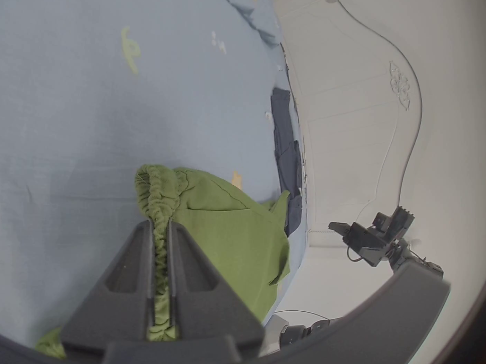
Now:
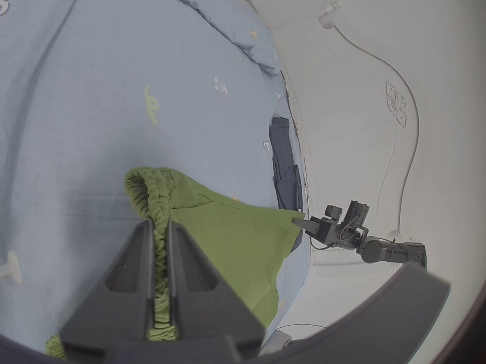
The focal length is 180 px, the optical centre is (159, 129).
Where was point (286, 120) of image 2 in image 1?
[287, 93]
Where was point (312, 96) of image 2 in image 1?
[313, 70]
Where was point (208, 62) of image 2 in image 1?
[204, 16]
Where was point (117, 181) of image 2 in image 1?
[77, 146]
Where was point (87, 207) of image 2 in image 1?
[32, 181]
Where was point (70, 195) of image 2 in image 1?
[6, 163]
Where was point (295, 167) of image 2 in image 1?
[296, 143]
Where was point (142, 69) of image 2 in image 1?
[120, 8]
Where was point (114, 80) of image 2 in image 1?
[80, 16]
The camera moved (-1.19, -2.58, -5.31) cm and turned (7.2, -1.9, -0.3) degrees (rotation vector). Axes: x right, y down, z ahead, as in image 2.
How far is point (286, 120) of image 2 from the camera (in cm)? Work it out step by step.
In image 1: (287, 93)
Lens distortion: too large to triangulate
Depth ≈ 57.5 cm
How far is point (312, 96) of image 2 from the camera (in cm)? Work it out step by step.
In image 1: (313, 70)
Lens distortion: too large to triangulate
Depth ≈ 78.1 cm
